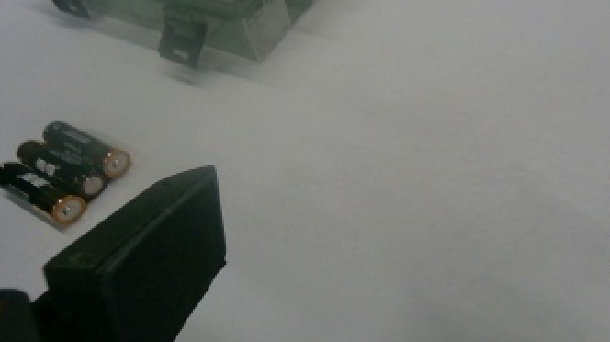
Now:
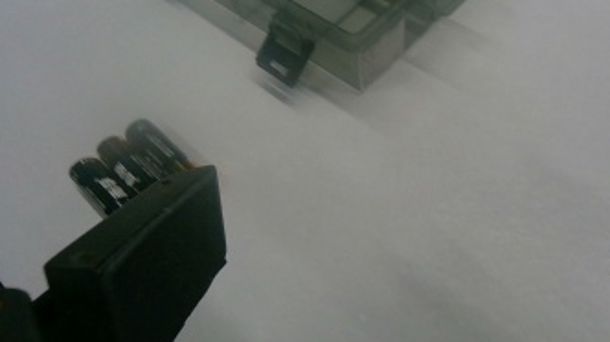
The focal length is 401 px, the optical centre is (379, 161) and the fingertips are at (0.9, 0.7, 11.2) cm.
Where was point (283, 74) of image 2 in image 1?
[185, 58]
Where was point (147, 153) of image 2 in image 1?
[66, 145]
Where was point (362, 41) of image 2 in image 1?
[243, 8]
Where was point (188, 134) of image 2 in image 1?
[101, 126]
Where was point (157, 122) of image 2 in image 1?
[70, 121]
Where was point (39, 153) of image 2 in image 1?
out of view
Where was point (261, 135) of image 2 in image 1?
[173, 114]
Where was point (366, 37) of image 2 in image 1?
[246, 5]
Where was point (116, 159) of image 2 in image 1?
[36, 156]
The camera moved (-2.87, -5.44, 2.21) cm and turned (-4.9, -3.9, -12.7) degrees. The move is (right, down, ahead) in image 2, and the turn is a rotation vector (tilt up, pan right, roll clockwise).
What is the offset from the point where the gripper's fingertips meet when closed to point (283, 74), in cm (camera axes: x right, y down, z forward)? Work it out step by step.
In image 1: (185, 58)
Lens distortion: small
Corrected for the turn = (185, 58) rotated by (4.9, 3.9, 12.7) degrees = (243, -13)
Parallax in y = -13 - 74 = -87 px
Pixels from centre = -13 - 161 = -174 px
Depth = (focal length * move down - pixels from centre * move ahead) / parallax = (401 * (-5.44) - (-174) * 2.21) / (-87) = (-2181.44 - (-384.54)) / (-87) = -1796.9 / (-87) = 20.7 cm
Right of the camera = (x - centre x) * depth / focal length = (283 - 379) * 20.7 / 401 = -5.0 cm
Down from the camera = (y - centre y) * depth / focal length = (74 - 161) * 20.7 / 401 = -4.5 cm
From the fingertips = (right, down, depth) - fingertips = (-5.0, -4.5, 20.7) - (0.9, 0.7, 11.2) = (-5.9, -5.2, 9.5) cm
Is that point where the fingertips would close? no
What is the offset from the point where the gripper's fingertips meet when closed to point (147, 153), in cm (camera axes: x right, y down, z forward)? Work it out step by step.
In image 1: (66, 145)
Lens distortion: small
Corrected for the turn = (66, 145) rotated by (4.9, 3.9, 12.7) degrees = (118, 49)
Parallax in y = 49 - 153 = -104 px
Pixels from centre = 49 - 161 = -112 px
Depth = (focal length * move down - pixels from centre * move ahead) / parallax = (401 * (-5.44) - (-112) * 2.21) / (-104) = (-2181.44 - (-247.52)) / (-104) = -1933.92 / (-104) = 18.6 cm
Right of the camera = (x - centre x) * depth / focal length = (147 - 379) * 18.6 / 401 = -10.8 cm
Down from the camera = (y - centre y) * depth / focal length = (153 - 161) * 18.6 / 401 = -0.4 cm
From the fingertips = (right, down, depth) - fingertips = (-10.8, -0.4, 18.6) - (0.9, 0.7, 11.2) = (-11.7, -1.1, 7.4) cm
Is that point where the fingertips would close? no
